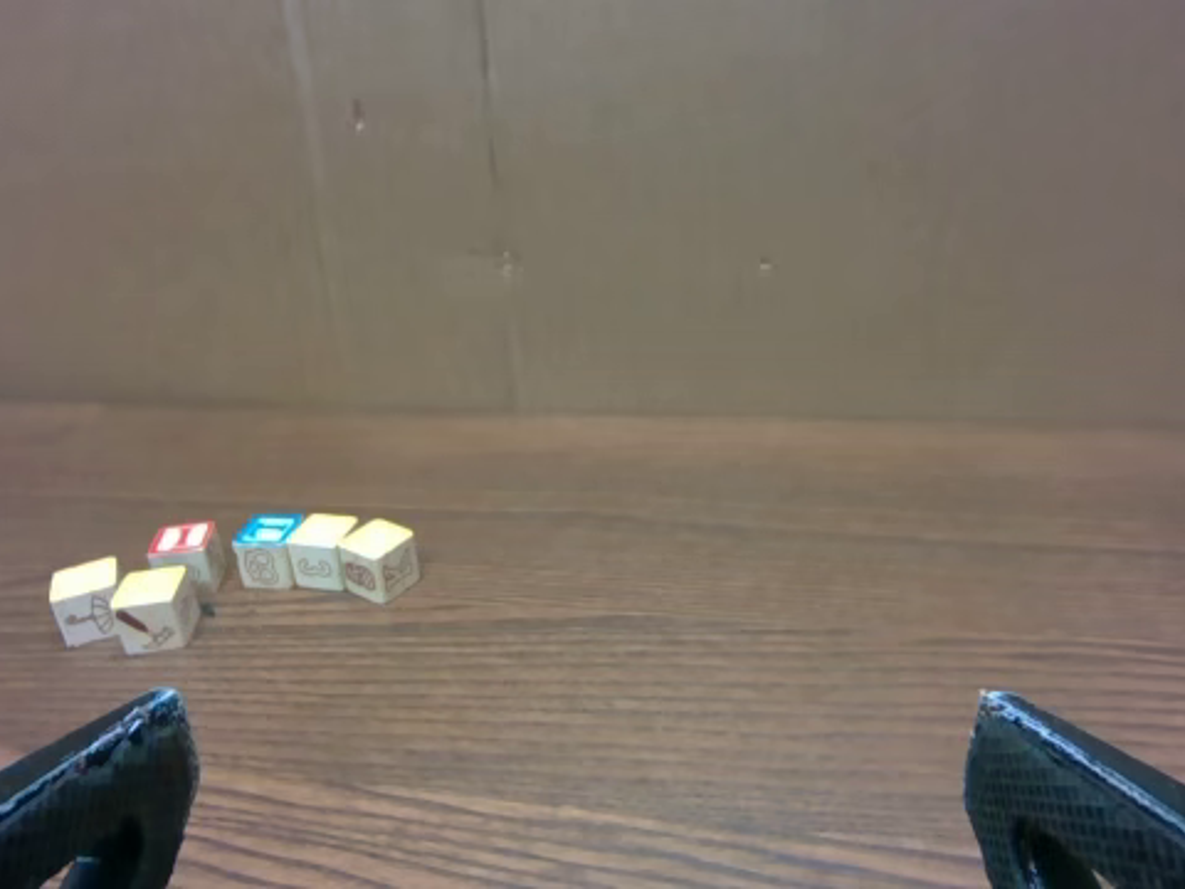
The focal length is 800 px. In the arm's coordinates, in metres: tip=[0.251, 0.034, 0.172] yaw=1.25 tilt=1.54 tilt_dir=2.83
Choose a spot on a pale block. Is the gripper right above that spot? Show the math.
Pale block: at (156, 603)
Where the gripper would land: below the image
Error right in the image: about -0.217 m
Error up in the image: about 0.244 m
Image right, in the arm's axes = (cos(yaw), sin(yaw)) = (cos(1.25), sin(1.25)) = (0.315, 0.949)
Image up, in the arm's axes = (-sin(yaw), cos(yaw)) = (-0.949, 0.315)
Move = error right * image right + error up * image up = -0.217 * (0.315, 0.949) + 0.244 * (-0.949, 0.315) = (-0.300, -0.129) m
Target = tip + move = (0.251, 0.034) + (-0.300, -0.129) = (-0.049, -0.095) m
Length of the move = sqrt((-0.300)^2 + (-0.129)^2) = 0.327 m
Lined up (within 0.02 m)? 0.327 >= 0.02, so no
